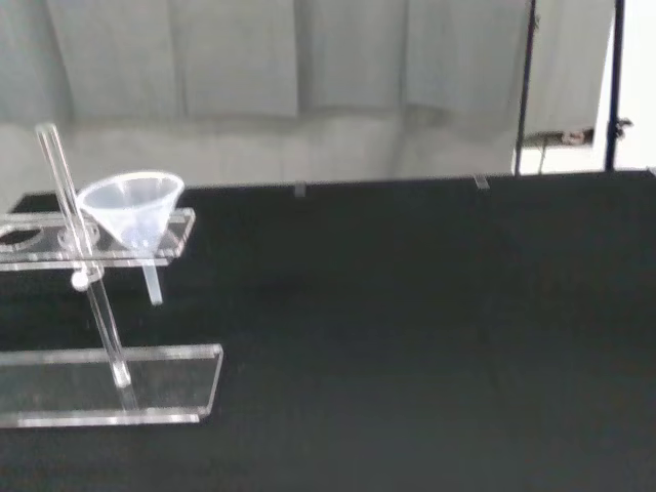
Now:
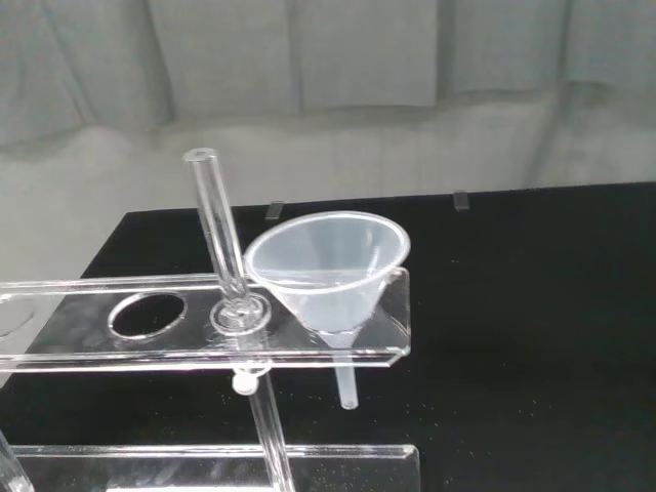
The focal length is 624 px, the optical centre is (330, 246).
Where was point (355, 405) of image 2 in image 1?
[160, 302]
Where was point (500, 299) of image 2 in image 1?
[309, 258]
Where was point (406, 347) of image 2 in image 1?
[176, 250]
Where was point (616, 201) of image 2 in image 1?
[412, 192]
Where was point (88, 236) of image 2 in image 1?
out of view
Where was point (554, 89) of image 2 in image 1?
[398, 108]
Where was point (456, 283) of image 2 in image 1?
[280, 247]
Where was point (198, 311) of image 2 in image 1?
[49, 233]
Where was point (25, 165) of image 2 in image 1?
out of view
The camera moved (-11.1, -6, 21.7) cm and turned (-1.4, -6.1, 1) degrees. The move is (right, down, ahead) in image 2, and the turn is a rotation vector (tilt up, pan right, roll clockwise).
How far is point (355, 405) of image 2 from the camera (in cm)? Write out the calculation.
Same point in image 1: (160, 302)
Lens distortion: small
With the camera's turn undone = (160, 302) rotated by (1.4, 6.1, -1) degrees = (231, 288)
Disparity in x = 231 - 355 = -124 px
Pixels from centre = 231 - 330 = -99 px
Depth = (focal length * move right - pixels from centre * move ahead) / disparity = (624 * (-11.1) - (-99) * 21.7) / (-124) = (-6926.4 - (-2148.3)) / (-124) = -4778.1 / (-124) = 38.5 cm
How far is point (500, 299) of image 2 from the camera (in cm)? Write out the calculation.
Same point in image 1: (309, 258)
Lens distortion: small
With the camera's turn undone = (309, 258) rotated by (1.4, 6.1, -1) degrees = (376, 243)
Disparity in x = 376 - 500 = -124 px
Pixels from centre = 376 - 330 = 46 px
Depth = (focal length * move right - pixels from centre * move ahead) / disparity = (624 * (-11.1) - 46 * 21.7) / (-124) = (-6926.4 - 998.2) / (-124) = -7924.6 / (-124) = 63.9 cm
